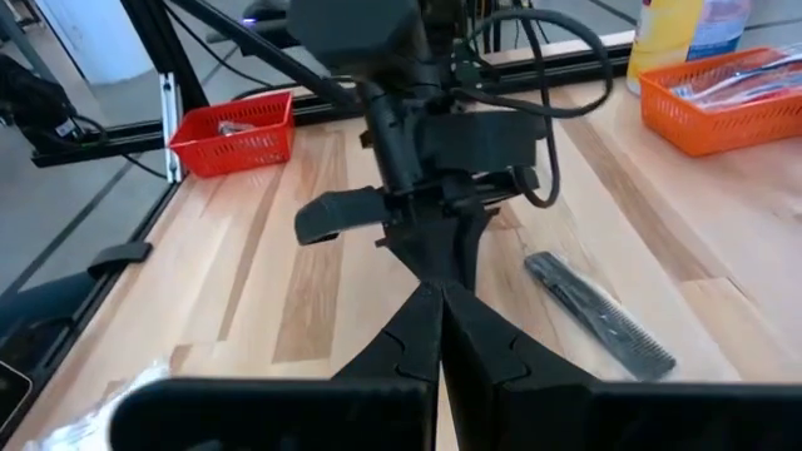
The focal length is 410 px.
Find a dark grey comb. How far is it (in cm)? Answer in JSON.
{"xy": [644, 357], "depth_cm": 26.7}
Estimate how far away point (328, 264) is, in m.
0.377
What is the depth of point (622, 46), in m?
0.620
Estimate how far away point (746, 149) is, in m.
0.416
